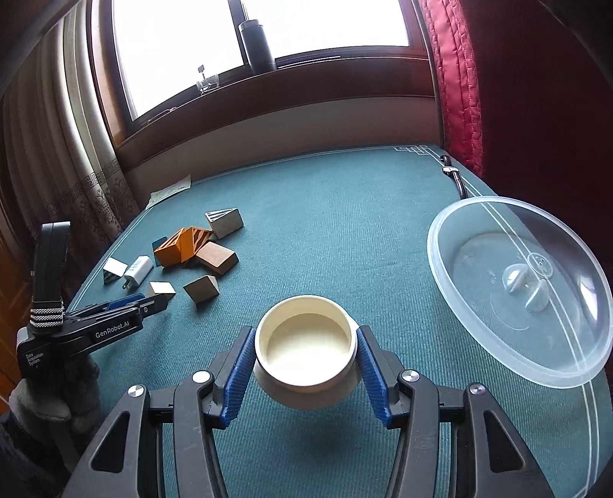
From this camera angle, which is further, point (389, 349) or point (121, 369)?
point (121, 369)

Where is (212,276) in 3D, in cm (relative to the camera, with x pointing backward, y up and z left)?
(-23.8, -0.7, 10.2)

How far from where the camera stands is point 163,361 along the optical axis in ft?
0.596

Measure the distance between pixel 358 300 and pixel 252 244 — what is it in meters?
0.156

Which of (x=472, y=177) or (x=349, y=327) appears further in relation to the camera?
(x=472, y=177)

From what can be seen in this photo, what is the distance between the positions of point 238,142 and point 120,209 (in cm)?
52.0

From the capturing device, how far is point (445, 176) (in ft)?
1.092

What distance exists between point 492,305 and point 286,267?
204 millimetres

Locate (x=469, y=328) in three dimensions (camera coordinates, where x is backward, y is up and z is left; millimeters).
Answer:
(-118, -36, -100)

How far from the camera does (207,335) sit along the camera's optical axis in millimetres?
199

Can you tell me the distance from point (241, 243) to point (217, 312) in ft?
0.354

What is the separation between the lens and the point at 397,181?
0.341 m

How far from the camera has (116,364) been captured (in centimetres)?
18.4

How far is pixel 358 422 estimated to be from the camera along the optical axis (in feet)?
0.407

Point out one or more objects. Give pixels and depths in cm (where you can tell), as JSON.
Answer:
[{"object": "cream round cup", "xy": [305, 353], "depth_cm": 11.4}, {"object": "clear plastic bowl", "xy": [479, 322]}, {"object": "watch", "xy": [456, 178], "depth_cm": 28.9}, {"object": "table", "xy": [345, 238], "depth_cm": 25.9}]

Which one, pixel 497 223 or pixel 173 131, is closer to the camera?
pixel 497 223

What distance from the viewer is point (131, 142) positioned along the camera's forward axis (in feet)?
1.744

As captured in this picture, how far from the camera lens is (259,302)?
0.705 feet
